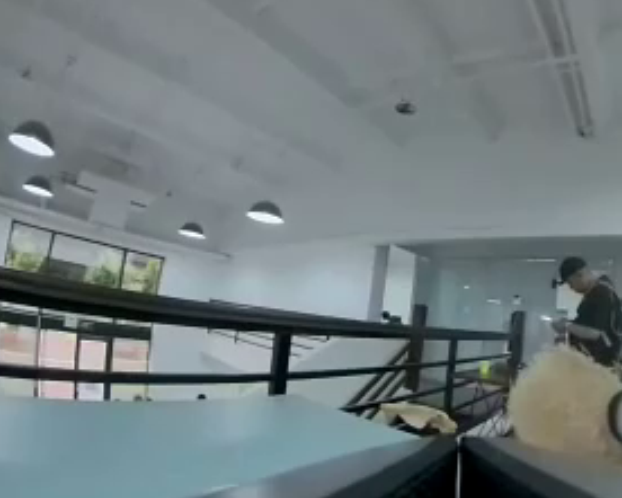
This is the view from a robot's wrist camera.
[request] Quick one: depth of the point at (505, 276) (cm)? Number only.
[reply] 451.8
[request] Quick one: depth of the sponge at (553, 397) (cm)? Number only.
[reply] 11.1
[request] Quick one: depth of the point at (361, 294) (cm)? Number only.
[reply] 515.4
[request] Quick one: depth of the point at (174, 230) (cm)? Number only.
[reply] 720.8
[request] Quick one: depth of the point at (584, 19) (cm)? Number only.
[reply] 173.2
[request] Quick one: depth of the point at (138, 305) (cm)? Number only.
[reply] 99.0
